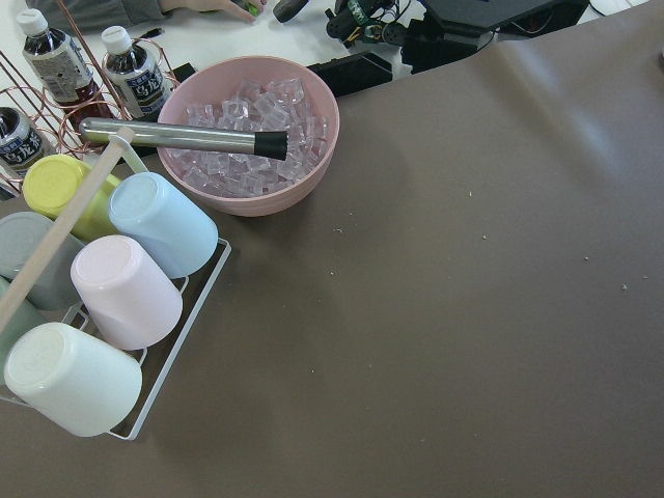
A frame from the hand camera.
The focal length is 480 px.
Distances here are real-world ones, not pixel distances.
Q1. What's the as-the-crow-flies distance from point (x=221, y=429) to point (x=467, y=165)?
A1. Approximately 42.1 cm

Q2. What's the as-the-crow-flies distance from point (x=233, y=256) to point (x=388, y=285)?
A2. Approximately 18.2 cm

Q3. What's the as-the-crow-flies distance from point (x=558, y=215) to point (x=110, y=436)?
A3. Approximately 54.8 cm

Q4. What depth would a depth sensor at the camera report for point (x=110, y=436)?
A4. Approximately 47.9 cm

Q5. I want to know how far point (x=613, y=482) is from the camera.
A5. Approximately 44.6 cm

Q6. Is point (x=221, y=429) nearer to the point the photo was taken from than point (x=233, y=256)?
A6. Yes

